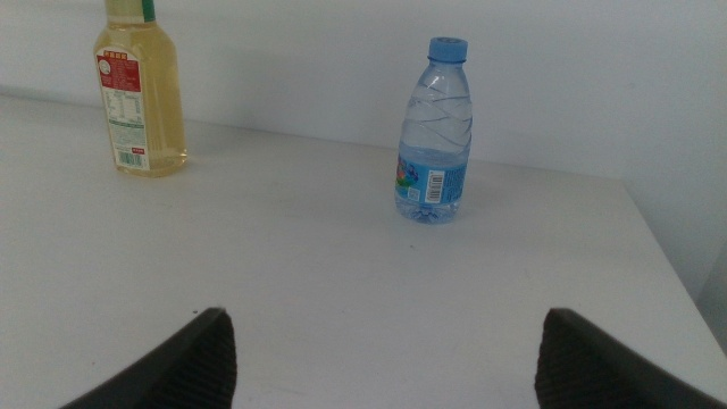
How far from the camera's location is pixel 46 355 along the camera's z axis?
0.320m

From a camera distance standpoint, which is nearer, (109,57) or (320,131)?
(109,57)

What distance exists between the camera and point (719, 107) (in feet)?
1.846

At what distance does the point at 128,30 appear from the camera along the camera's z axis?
46.4cm

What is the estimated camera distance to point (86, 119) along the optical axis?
2.152 feet

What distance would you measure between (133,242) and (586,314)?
36.9 centimetres

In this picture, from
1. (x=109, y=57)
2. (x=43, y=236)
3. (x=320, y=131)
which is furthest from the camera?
(x=320, y=131)

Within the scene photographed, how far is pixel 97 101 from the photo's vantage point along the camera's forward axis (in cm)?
70.1

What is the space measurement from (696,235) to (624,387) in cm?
67.0

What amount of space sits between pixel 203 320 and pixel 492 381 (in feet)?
0.875

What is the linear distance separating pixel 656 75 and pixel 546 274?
281 mm

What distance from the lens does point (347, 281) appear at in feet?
1.346

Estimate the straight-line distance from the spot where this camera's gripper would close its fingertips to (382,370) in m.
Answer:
0.224

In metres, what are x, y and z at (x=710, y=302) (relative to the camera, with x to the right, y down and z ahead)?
(0.439, 0.124, 0.651)

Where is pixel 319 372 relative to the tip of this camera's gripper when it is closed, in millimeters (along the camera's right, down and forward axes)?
(-34, 74, 206)

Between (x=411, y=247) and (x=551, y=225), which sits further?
(x=551, y=225)

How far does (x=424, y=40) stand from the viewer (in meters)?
0.585

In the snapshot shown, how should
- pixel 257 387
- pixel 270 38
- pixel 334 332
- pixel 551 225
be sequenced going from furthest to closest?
pixel 270 38
pixel 551 225
pixel 334 332
pixel 257 387

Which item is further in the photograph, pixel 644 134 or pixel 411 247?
pixel 644 134

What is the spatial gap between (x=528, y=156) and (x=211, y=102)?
0.409 meters

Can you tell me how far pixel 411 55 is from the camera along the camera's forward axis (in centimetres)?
59.5

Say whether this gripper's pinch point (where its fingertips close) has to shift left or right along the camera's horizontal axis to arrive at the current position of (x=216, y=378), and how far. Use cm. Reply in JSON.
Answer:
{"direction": "left", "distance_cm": 3.6}

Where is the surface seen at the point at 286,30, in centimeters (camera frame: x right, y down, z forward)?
(-9.0, -20.5, 60.6)

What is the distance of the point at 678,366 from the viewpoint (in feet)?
1.147

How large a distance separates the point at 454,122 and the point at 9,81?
633 millimetres

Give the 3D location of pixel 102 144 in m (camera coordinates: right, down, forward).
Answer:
(-0.299, -0.069, 0.594)

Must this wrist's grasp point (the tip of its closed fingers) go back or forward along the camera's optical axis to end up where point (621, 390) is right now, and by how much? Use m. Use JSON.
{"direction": "back", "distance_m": 0.034}
